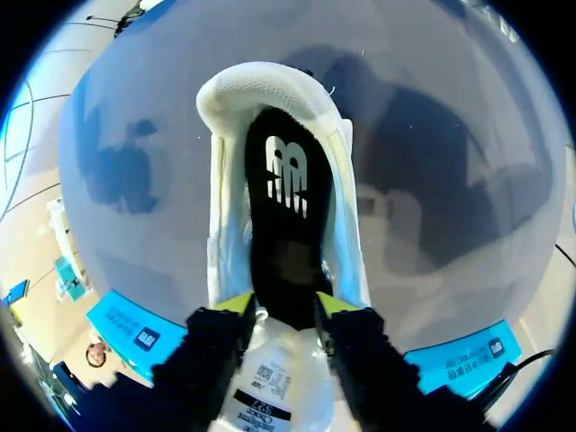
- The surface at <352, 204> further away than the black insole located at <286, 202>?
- no
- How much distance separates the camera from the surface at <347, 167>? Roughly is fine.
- 8 cm
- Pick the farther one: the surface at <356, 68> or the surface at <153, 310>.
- the surface at <153, 310>
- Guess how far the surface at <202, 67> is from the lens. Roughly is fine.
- 14 cm
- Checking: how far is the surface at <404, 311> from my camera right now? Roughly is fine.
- 20 cm
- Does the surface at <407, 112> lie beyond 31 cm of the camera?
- no
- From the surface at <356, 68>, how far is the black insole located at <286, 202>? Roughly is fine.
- 14 cm
